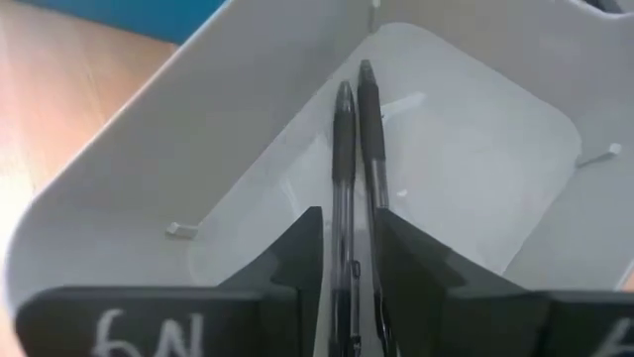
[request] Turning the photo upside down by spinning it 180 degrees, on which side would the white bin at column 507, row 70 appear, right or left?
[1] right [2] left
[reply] 2
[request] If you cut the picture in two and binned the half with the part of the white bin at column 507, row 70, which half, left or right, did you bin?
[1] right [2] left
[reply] 1
